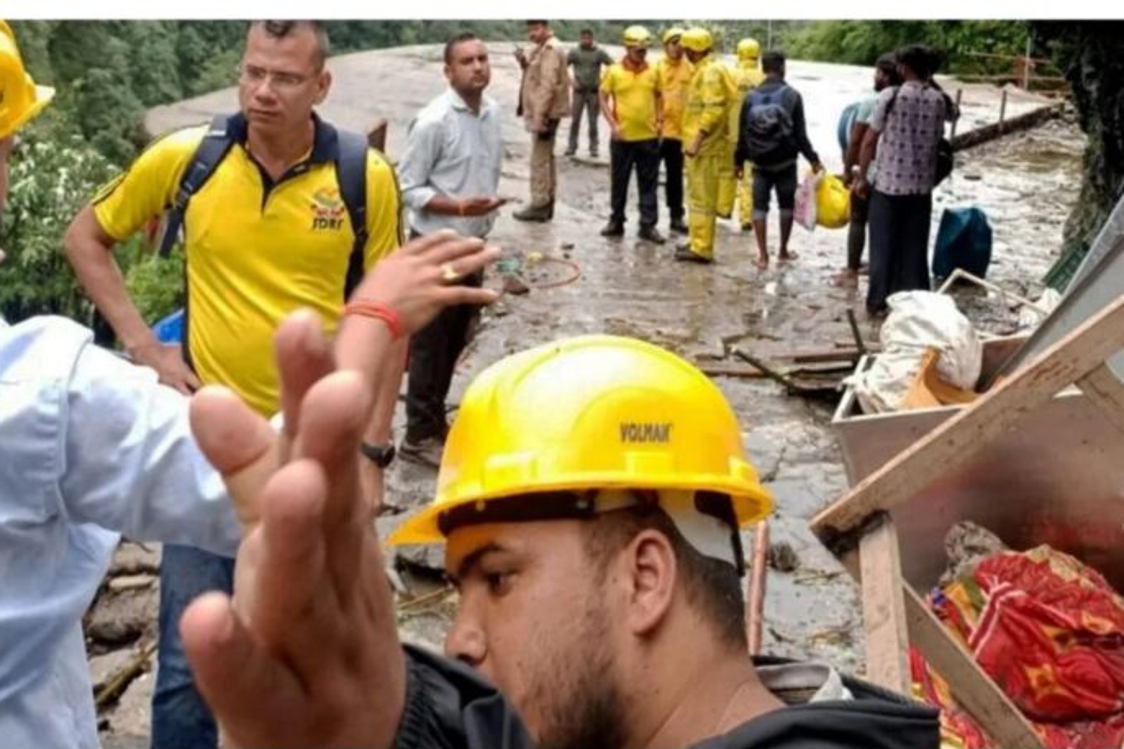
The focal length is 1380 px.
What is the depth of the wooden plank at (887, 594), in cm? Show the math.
Edges: (882, 515), (894, 690)
Actual span ≈ 37.9 cm
Span in pixels = √((894 − 882)² + (690 − 515)²) = 175 px
Distance from the camera = focal length × actual span / span in pixels = 1380 × 37.9 / 175 = 298.9 cm
